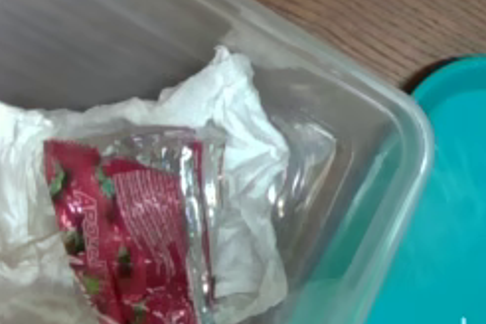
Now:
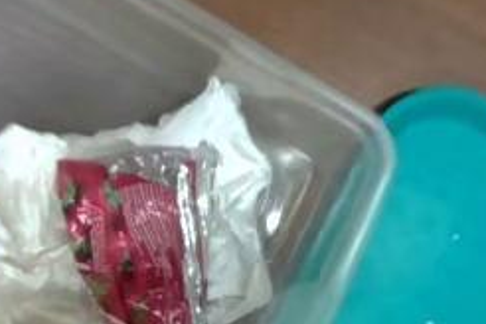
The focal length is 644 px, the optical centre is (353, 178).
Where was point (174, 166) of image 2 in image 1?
[177, 149]
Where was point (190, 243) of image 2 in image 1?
[195, 236]
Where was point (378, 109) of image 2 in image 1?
[411, 82]
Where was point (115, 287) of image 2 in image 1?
[111, 285]
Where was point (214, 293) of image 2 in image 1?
[222, 290]
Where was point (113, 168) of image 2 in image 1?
[107, 152]
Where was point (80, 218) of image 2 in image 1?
[70, 207]
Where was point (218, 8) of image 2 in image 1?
out of view
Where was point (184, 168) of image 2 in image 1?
[188, 151]
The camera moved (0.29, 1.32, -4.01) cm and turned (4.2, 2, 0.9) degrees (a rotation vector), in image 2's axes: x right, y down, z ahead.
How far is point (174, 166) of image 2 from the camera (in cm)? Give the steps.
Same point in image 1: (177, 149)
Lens distortion: small
Corrected for the turn = (177, 149) rotated by (-4.2, -2, -0.9) degrees = (153, 199)
Shift in y = 199 − 166 = 33 px
Pixels from centre = 199 − 178 = 21 px
Depth = (focal length × move down − pixels from centre × move ahead) ÷ shift = (644 × 1.32 − 21 × (-4.01)) ÷ 33 = (850.08 − (-84.21)) ÷ 33 = 934.29 ÷ 33 = 28.3 cm
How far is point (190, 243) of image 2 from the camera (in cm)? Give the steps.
Same point in image 1: (195, 236)
Lens distortion: small
Corrected for the turn = (195, 236) rotated by (-4.2, -2, -0.9) degrees = (171, 287)
Shift in y = 287 − 243 = 44 px
Pixels from centre = 287 − 178 = 109 px
Depth = (focal length × move down − pixels from centre × move ahead) ÷ shift = (644 × 1.32 − 109 × (-4.01)) ÷ 44 = (850.08 − (-437.09)) ÷ 44 = 1287.17 ÷ 44 = 29.3 cm
